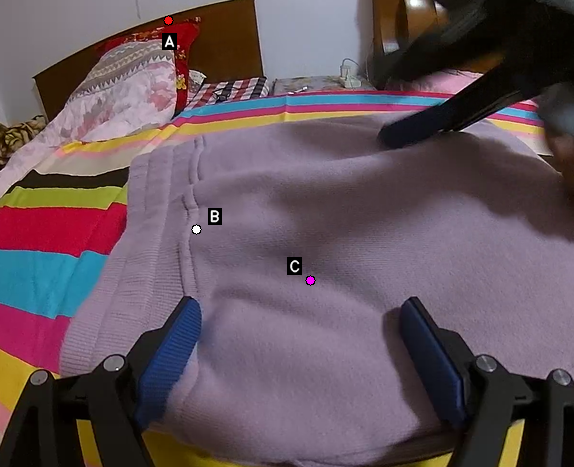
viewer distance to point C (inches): 4.5
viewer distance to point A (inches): 43.4
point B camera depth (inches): 5.3
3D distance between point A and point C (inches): 62.2
